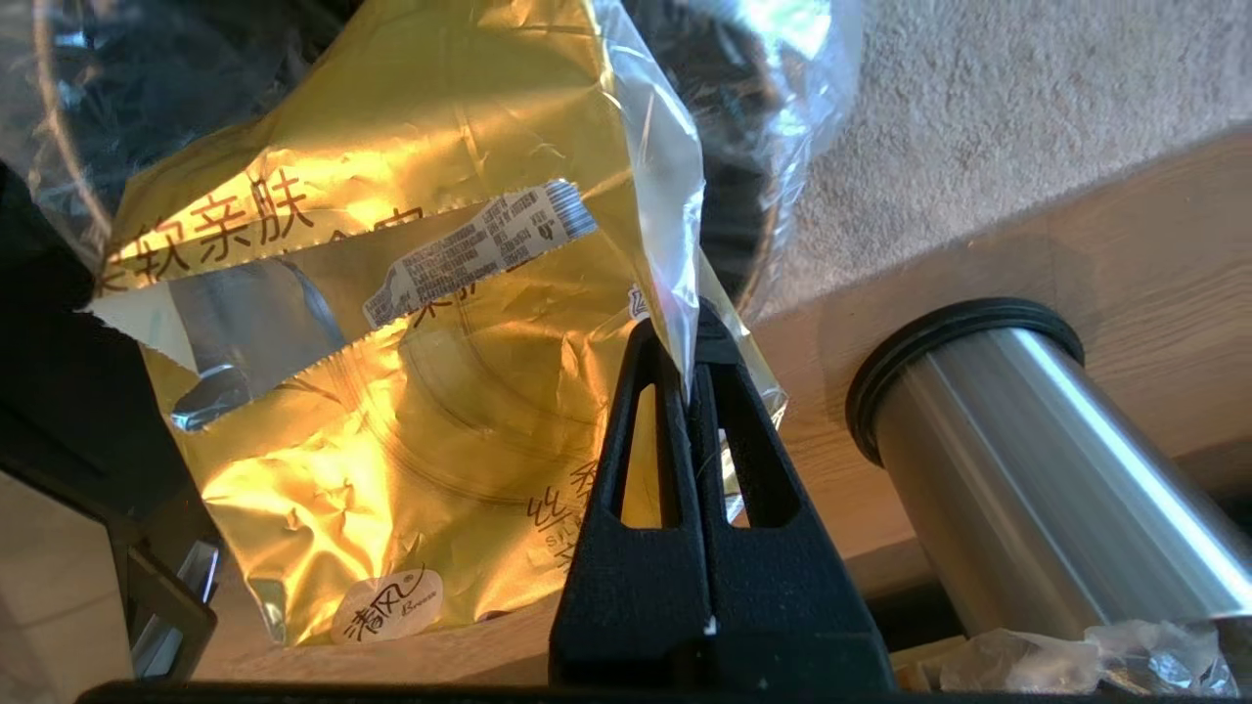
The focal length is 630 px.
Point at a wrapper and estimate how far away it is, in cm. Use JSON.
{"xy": [458, 192], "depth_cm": 10.9}
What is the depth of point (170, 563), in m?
0.451
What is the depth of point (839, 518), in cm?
78.9
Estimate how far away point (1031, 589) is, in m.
0.437
